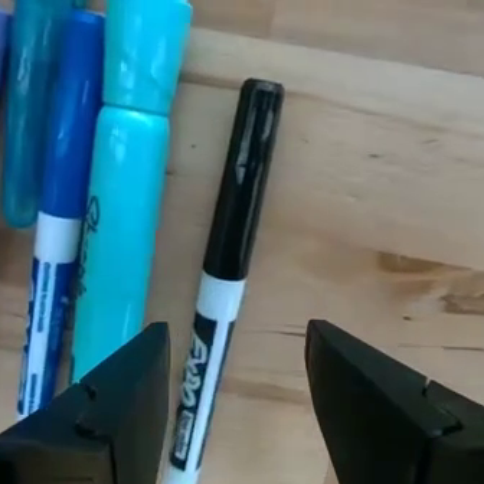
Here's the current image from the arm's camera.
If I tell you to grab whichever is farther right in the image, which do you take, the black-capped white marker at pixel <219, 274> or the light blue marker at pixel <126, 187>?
the black-capped white marker
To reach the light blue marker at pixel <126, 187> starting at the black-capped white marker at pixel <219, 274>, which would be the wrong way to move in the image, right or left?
right
